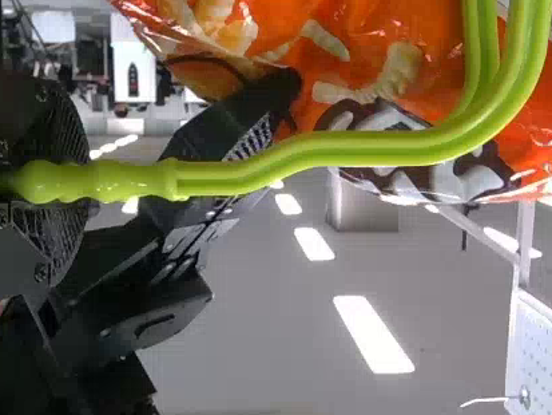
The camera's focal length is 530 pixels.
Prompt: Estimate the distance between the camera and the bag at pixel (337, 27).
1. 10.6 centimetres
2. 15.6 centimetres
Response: 2

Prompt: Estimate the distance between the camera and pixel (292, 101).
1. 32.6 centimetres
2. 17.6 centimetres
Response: 2

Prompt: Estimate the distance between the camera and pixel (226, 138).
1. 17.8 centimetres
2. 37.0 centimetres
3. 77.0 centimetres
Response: 1

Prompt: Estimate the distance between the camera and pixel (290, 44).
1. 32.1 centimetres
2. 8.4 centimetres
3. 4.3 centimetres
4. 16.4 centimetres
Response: 4

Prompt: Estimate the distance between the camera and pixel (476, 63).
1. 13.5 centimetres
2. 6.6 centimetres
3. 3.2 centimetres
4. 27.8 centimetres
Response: 1

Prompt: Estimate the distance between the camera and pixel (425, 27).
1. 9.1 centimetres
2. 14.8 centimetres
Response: 2

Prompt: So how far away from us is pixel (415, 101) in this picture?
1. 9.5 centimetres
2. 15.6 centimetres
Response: 2

